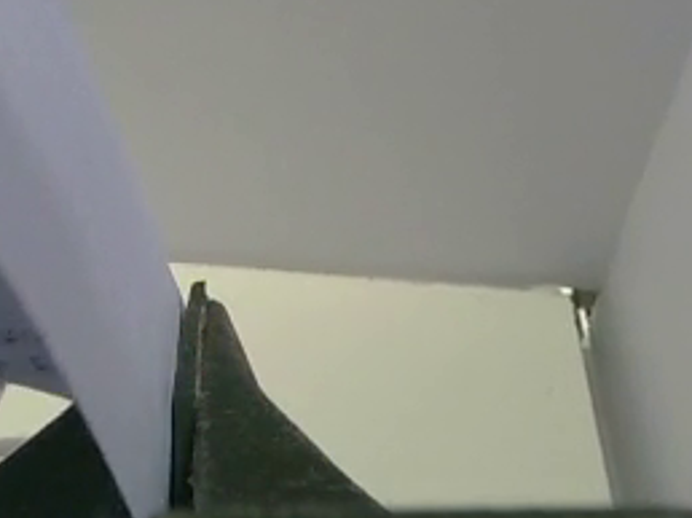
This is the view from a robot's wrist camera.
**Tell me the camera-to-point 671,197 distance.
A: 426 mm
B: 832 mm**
B: 832 mm

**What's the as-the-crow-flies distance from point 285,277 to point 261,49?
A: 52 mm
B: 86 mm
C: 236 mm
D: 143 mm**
C: 236 mm

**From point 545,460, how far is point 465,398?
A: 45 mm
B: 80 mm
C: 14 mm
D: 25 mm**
B: 80 mm

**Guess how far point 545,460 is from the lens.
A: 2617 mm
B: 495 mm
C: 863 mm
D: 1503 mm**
C: 863 mm

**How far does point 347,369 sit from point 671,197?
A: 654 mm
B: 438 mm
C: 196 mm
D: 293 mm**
D: 293 mm

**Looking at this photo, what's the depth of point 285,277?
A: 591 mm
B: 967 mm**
B: 967 mm

